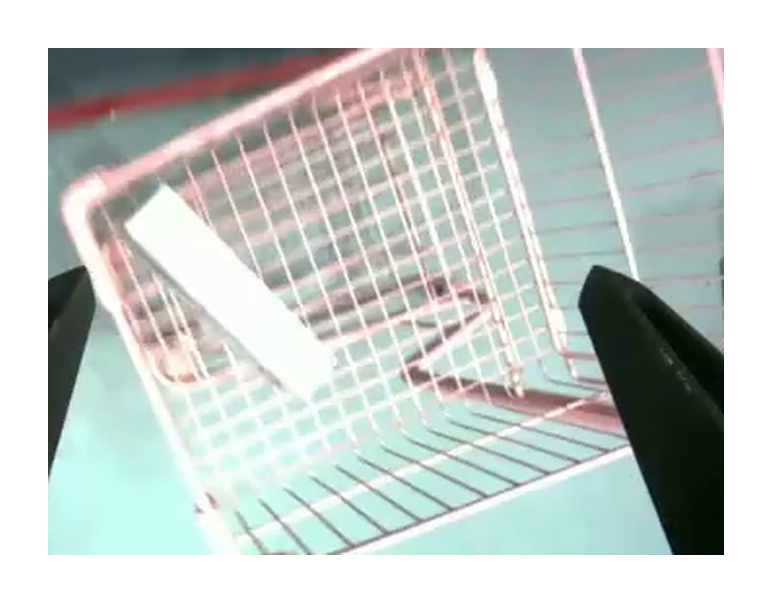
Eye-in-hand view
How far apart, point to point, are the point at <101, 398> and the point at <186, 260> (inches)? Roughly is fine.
27 inches.

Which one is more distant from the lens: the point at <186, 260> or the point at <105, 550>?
The point at <105, 550>.

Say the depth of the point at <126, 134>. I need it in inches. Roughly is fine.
37 inches.

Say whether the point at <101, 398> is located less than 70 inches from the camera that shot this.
Yes.

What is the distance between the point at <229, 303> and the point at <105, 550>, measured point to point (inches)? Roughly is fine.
33 inches.

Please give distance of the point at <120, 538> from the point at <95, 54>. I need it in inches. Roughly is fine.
32 inches.

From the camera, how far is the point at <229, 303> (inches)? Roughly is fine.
18 inches.

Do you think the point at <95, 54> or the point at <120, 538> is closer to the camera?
The point at <95, 54>.

